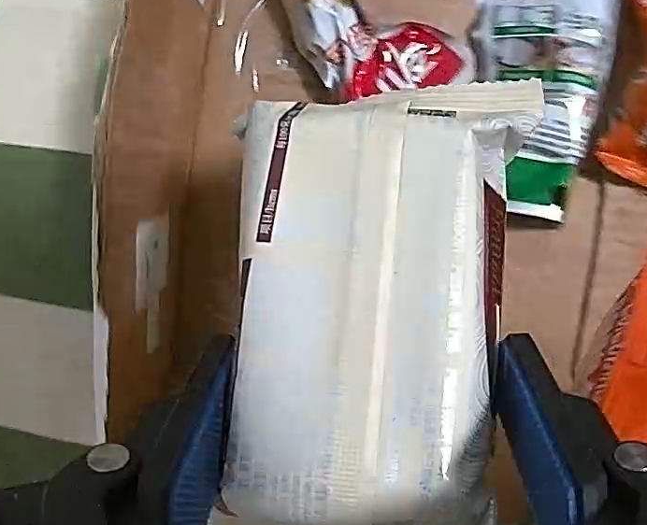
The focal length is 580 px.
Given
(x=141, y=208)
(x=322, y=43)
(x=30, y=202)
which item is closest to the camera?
(x=141, y=208)

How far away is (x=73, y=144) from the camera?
0.784 feet

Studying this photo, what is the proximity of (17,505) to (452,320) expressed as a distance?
0.076 m

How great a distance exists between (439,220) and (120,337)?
0.106 metres

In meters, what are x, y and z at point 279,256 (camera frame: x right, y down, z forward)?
(-0.008, -0.001, 0.103)

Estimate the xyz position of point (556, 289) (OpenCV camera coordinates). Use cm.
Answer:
(11.3, 1.5, 26.4)

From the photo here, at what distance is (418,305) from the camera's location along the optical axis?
0.314 feet

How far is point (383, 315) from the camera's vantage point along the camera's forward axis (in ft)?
0.316

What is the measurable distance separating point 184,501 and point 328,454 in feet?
0.085

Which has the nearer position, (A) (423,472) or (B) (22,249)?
(A) (423,472)

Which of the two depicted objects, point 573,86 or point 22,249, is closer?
point 573,86

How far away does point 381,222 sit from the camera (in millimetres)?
101

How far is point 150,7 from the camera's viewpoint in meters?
0.147

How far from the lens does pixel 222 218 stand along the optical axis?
243 millimetres

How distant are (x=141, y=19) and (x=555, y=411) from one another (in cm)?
13.7

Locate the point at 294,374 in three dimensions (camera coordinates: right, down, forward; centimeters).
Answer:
(-0.5, 1.9, 9.7)

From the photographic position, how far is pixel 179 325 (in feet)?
0.807

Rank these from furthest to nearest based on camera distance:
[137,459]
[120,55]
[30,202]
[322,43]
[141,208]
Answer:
1. [30,202]
2. [322,43]
3. [141,208]
4. [120,55]
5. [137,459]

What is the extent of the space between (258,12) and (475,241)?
17.3 cm

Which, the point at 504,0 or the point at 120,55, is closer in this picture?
the point at 120,55

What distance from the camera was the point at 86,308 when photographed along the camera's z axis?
10.03 inches

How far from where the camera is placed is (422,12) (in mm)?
234

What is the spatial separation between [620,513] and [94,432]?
257 millimetres
